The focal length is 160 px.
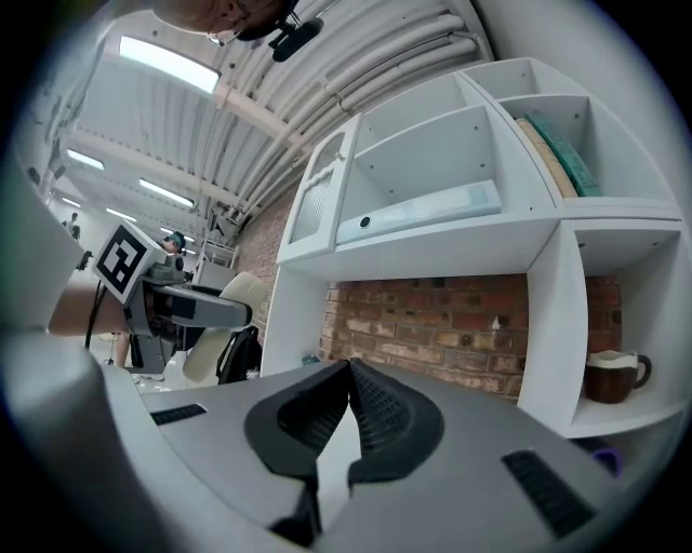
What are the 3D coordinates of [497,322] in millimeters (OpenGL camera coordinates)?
(419, -128, -358)

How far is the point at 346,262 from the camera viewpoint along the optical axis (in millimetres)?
449

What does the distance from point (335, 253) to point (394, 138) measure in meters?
0.358

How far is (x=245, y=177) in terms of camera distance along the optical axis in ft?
7.166

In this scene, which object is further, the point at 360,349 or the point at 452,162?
the point at 360,349

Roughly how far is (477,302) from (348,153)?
60.7cm

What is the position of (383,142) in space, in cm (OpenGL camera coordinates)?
(9.7, 38.1, -37.9)

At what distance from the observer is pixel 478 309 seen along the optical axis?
40.4 cm

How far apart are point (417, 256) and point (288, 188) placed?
2.089 m

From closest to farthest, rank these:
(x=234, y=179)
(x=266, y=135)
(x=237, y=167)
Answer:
(x=266, y=135) < (x=237, y=167) < (x=234, y=179)

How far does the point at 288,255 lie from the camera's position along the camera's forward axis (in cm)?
51.7

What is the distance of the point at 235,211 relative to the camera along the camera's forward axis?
2555 millimetres

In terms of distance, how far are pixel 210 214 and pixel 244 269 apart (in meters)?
2.383

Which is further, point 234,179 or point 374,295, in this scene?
point 234,179

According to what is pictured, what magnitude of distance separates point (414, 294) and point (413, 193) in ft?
1.220

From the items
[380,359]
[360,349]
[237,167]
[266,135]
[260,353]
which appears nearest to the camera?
[380,359]

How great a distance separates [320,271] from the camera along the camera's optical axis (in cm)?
59.8

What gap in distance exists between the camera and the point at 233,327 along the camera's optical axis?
0.465 feet

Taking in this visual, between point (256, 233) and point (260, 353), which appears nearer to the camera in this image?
point (260, 353)

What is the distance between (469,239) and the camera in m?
0.226

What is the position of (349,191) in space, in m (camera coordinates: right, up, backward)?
(0.003, 0.244, -0.436)

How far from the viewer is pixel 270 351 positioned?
528 mm

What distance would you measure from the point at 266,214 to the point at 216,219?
1928mm
